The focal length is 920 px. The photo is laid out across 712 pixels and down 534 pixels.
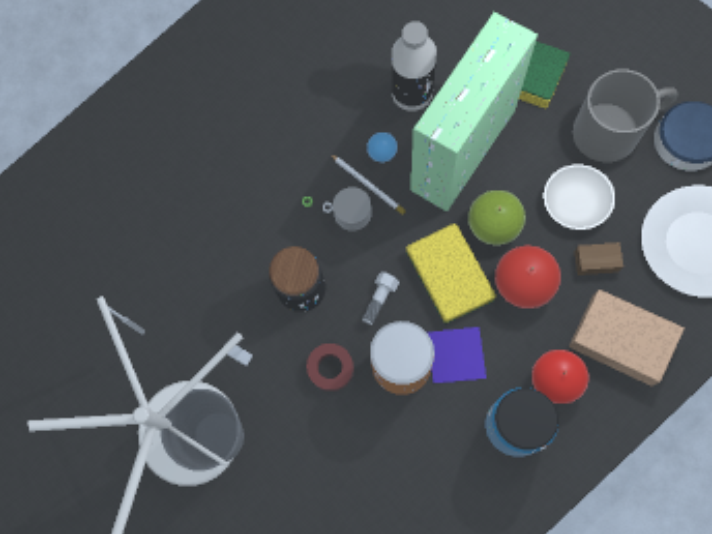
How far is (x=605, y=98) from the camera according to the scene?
1.240m

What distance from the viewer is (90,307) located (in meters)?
1.222

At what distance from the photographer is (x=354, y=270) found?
48.03 inches

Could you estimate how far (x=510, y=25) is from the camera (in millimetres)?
1066

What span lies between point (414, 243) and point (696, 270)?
1.141 feet

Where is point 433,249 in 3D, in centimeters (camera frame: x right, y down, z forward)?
(9.8, -2.3, 119.7)

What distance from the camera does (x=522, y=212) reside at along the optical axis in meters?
1.178

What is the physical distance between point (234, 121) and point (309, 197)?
16.0cm

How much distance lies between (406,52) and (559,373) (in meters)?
0.428

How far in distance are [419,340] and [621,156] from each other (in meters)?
0.382

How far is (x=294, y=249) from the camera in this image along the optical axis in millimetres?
1123

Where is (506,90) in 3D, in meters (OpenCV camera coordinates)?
(0.172, -0.205, 1.087)

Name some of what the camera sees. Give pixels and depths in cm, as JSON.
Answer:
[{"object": "tile", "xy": [458, 354], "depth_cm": 118.4}, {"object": "can", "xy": [692, 135], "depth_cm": 121.0}, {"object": "sponge", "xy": [450, 274], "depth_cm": 118.8}, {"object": "mug", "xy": [619, 110], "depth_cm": 125.5}]

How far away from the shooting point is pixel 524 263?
1140 mm

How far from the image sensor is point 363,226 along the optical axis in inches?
48.41
